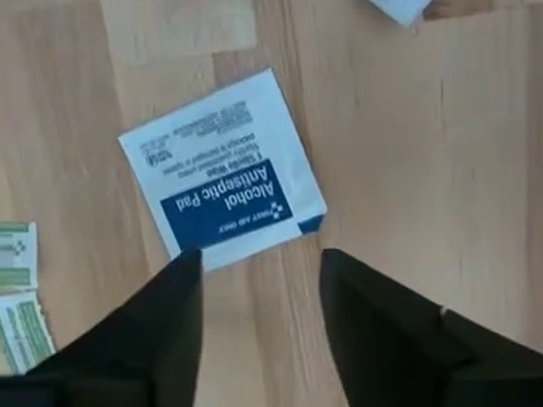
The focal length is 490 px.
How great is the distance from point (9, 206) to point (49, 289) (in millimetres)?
32

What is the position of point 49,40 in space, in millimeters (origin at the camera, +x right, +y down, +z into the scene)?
(-67, -49, 139)

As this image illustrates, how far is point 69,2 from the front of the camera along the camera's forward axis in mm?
135

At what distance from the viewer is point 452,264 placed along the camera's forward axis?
147mm

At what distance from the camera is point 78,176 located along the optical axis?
0.492 ft

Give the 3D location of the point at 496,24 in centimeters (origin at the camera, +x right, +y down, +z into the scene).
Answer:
(5.7, -4.6, 12.9)

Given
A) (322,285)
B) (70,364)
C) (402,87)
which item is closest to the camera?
(70,364)

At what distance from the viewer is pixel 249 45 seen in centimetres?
13.5

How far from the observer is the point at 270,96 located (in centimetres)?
13.6

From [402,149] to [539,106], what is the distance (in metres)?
0.036

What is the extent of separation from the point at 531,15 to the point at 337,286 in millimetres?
89

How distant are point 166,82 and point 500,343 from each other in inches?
4.27

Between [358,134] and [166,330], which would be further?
[358,134]

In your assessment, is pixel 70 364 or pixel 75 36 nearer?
pixel 70 364

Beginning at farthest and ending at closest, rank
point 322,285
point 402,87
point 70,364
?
point 402,87, point 322,285, point 70,364

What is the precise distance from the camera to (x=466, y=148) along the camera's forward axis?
13.8 cm

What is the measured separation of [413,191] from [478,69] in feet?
0.119

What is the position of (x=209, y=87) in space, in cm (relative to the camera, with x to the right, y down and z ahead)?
(-1.8, -3.4, 13.9)

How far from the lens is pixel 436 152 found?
13.9cm

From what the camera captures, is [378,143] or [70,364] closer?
[70,364]

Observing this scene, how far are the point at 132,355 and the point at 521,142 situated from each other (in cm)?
11.8

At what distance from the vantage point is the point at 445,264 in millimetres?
147

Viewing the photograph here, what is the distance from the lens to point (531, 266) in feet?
0.475
